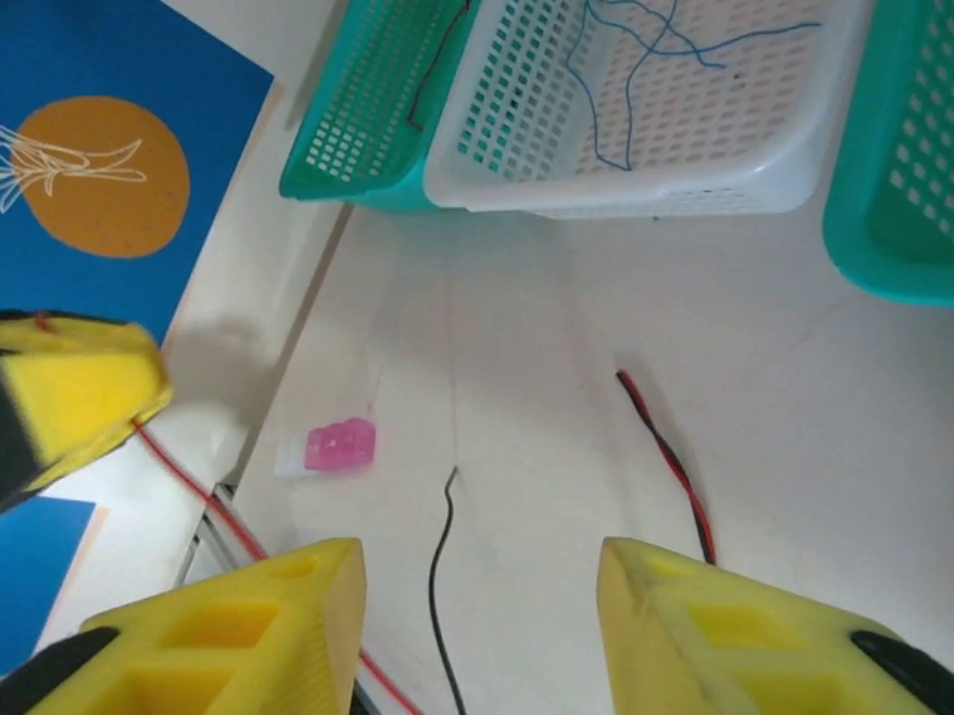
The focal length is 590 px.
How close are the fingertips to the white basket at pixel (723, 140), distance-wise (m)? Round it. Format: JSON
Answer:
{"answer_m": 0.36}
